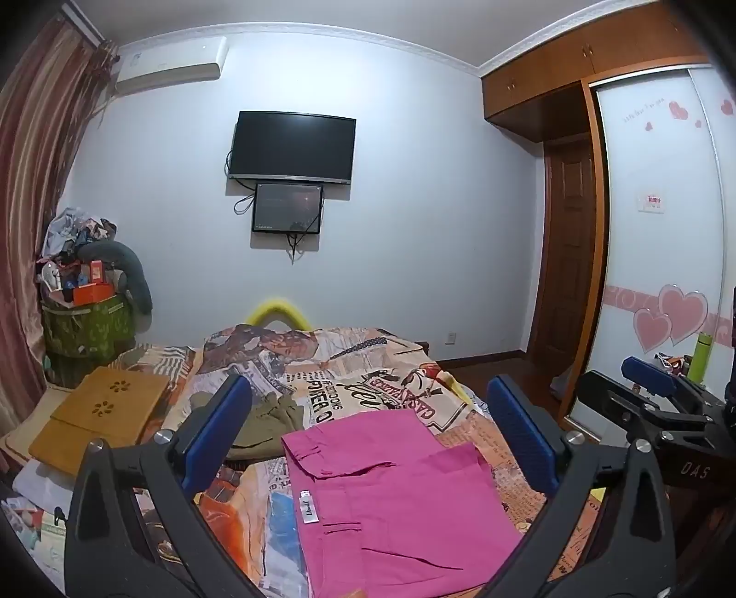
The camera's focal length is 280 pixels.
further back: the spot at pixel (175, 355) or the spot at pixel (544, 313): spot at pixel (544, 313)
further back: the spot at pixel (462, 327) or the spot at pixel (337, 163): spot at pixel (462, 327)
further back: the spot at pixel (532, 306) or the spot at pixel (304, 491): spot at pixel (532, 306)
